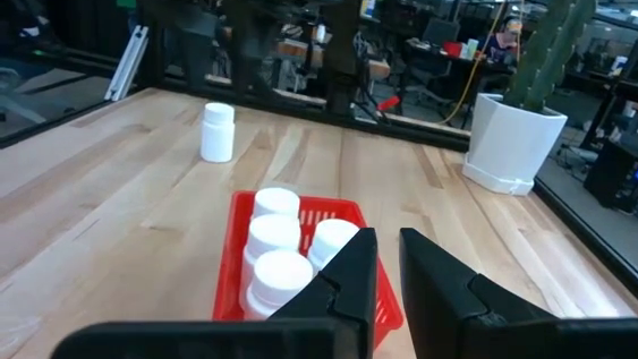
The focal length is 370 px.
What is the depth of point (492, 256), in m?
0.439
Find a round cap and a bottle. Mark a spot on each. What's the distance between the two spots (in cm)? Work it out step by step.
Round cap: pixel (275, 199), depth ≈ 29.6 cm
Bottle: pixel (283, 267), depth ≈ 22.8 cm
Offset in the image plane ≈ 4.5 cm
Depth offset = 29.6 - 22.8 = 6.8 cm
Distance = √(offset in the image plane² + depth offset²) = √(4.5² + 6.8²) = 8.2 cm
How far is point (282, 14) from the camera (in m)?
0.285
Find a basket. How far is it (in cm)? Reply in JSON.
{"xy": [319, 208], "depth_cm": 35.0}
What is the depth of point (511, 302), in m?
0.064
